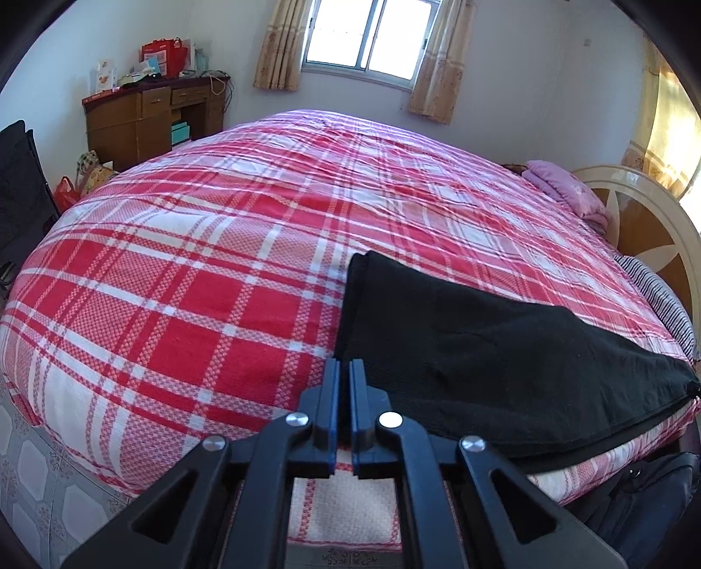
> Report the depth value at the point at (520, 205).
60.4 cm
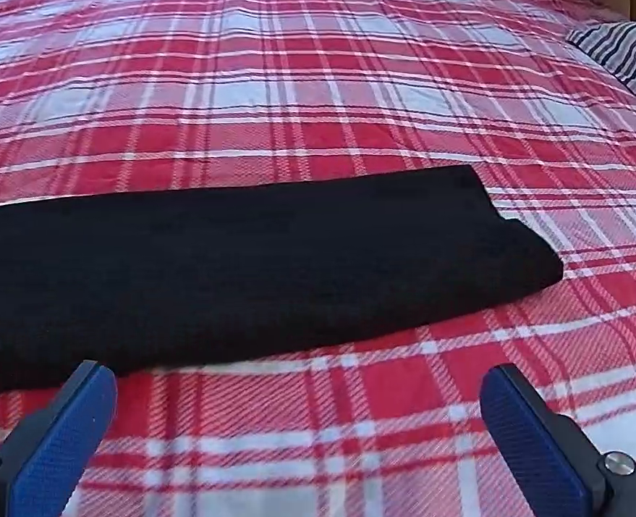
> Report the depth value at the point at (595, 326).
21.4 cm
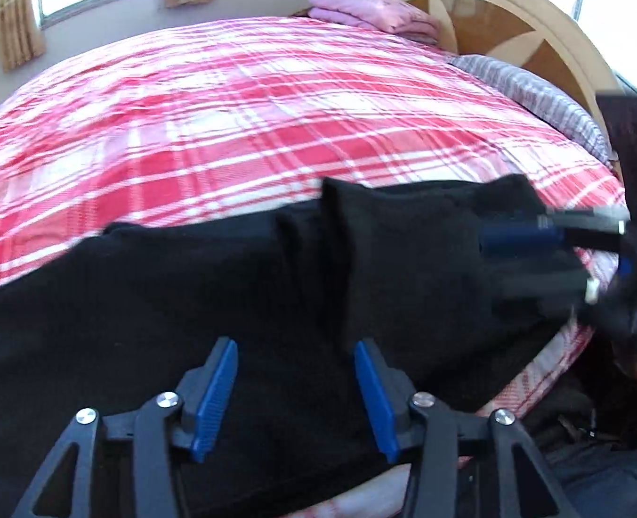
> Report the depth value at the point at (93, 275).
12.2 cm
